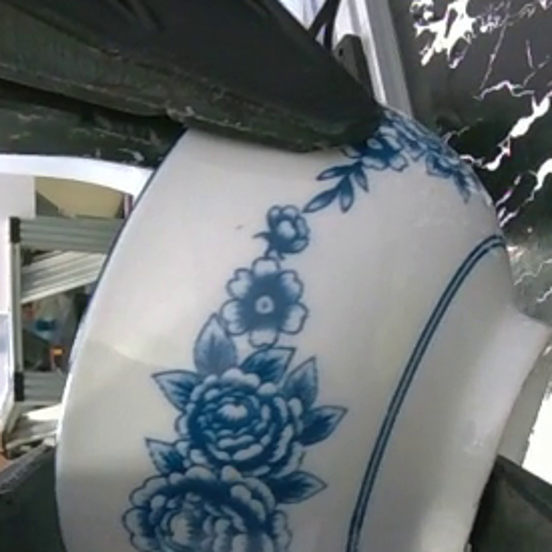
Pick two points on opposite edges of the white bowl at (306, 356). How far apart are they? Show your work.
Real size ~ 6.5 cm
Edges: (92, 299), (492, 457)
Size in the image = sqrt((492 - 92)**2 + (457 - 299)**2) = 430 px
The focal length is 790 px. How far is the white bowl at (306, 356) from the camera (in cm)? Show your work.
Depth = focal length * real size / size in the image = 790 * 6.5 / 430 = 11.9 cm
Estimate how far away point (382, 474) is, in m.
0.118
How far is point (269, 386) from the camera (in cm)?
11.0
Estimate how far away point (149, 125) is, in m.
0.122
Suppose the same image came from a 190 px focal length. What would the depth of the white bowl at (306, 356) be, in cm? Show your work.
Depth = focal length * real size / size in the image = 190 * 6.5 / 430 = 2.9 cm
